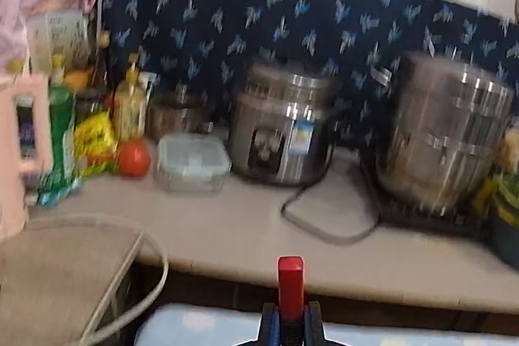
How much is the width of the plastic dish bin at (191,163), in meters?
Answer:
Around 0.151 meters across.
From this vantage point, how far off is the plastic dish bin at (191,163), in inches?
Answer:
It's roughly 30.9 inches from the lens.
